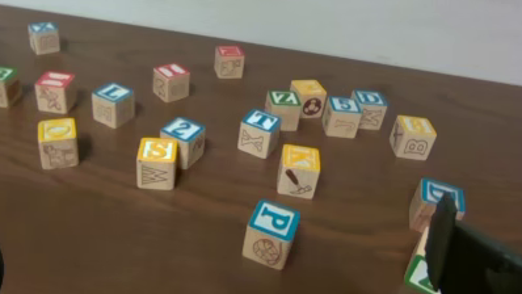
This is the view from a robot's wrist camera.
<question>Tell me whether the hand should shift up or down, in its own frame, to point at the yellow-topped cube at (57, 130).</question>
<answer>Down.</answer>
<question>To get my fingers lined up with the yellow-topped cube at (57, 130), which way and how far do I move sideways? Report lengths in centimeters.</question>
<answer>Left: 13.1 centimeters.</answer>
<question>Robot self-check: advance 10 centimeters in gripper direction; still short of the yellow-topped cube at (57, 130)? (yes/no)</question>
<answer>Yes.</answer>
